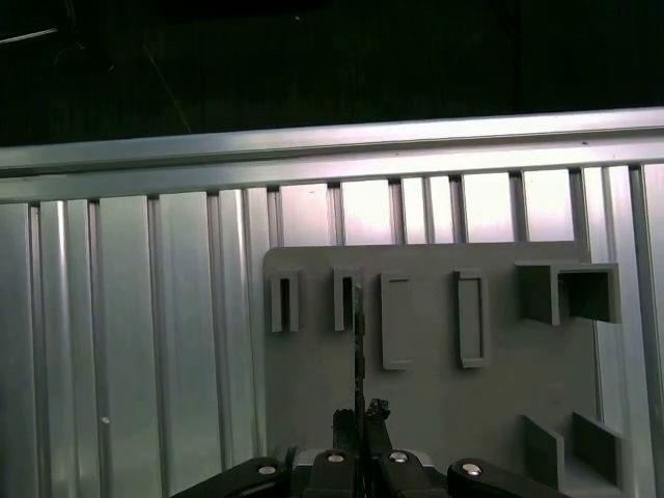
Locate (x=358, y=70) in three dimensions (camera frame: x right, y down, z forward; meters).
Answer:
(0.072, -0.480, 1.066)

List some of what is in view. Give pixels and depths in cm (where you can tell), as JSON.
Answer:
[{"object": "plate", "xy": [435, 406], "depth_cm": 25.6}, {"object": "ram", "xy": [358, 332]}]

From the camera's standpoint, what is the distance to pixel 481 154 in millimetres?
267

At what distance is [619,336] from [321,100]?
94.2cm

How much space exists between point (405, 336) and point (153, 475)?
18.5 cm

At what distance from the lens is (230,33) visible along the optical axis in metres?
1.07

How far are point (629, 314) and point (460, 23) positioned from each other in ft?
3.45

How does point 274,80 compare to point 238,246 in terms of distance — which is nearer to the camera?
point 238,246

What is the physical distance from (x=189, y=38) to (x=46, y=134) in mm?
449

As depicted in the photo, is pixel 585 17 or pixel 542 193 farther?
pixel 585 17

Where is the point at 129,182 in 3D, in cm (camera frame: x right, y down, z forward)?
(-13.1, -4.7, 26.7)

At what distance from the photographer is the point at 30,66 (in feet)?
3.48

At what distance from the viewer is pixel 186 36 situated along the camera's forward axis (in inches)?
41.93

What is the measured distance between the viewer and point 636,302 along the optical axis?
0.26 meters

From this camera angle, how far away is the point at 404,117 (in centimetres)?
106.4

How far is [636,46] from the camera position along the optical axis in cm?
108.3

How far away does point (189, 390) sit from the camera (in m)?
0.26
